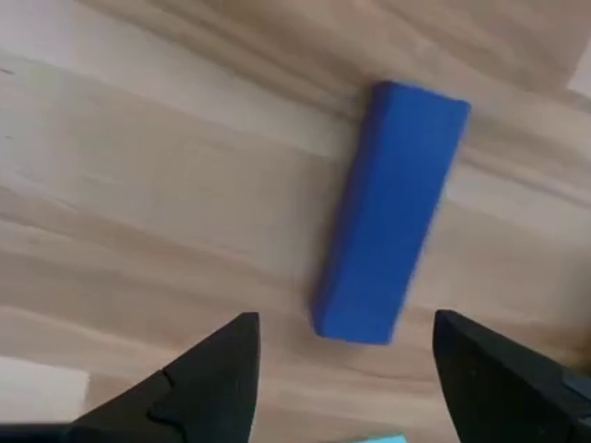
Input: Would turning the camera right swing it toward or away from the short purple-blue bar block at [389, 209]?
A. toward
B. away from
Output: A
Input: Is the short purple-blue bar block at [389, 209] more or less of a hazard to an arm working on the right side of the view than to one on the left?
A. more
B. less
Output: A
